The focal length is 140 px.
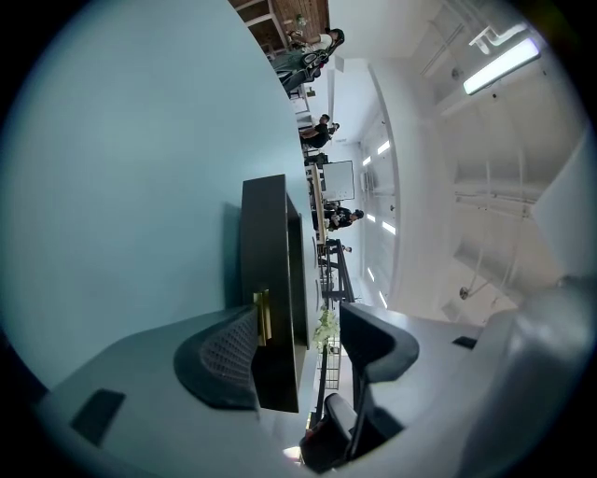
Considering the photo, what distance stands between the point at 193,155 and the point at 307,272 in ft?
0.713

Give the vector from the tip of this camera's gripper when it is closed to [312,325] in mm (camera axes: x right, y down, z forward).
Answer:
(17, 111, 130)

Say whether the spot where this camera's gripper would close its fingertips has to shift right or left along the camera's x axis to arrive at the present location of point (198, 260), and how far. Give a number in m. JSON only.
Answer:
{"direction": "left", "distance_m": 0.083}

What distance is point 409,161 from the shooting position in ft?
6.061

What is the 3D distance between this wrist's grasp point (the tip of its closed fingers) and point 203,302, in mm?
83

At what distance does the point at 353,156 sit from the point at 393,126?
3702 mm

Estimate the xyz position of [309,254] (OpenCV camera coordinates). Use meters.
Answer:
(0.020, 0.032, 0.271)

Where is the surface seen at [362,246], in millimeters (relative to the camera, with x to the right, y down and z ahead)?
(2704, 378, 5696)

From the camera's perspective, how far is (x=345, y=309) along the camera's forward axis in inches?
3.30

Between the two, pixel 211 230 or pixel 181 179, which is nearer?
pixel 181 179

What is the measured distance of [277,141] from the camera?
0.293 meters

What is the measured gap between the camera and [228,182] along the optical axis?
0.428 feet

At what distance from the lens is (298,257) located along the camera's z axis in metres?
0.224

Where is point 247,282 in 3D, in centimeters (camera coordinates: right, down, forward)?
(-4.0, 3.5, 10.4)

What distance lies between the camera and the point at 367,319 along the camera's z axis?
0.065 meters

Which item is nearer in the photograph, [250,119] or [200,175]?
[200,175]

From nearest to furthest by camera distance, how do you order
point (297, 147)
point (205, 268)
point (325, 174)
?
1. point (205, 268)
2. point (297, 147)
3. point (325, 174)

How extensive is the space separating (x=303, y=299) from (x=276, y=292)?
124 millimetres

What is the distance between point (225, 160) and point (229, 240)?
8.4 centimetres

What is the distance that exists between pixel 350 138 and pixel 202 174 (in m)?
6.780

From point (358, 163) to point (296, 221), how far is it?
20.380 ft

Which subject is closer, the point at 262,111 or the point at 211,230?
the point at 211,230

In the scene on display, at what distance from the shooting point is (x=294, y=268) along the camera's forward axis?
8.72 inches

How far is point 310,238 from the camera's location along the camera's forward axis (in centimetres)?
29.4

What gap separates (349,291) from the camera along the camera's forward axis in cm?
117.2

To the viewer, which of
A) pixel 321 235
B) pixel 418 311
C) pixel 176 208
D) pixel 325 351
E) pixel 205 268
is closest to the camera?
pixel 176 208

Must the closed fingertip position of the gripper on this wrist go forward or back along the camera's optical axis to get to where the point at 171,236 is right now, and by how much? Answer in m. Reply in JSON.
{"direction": "back", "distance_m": 0.039}
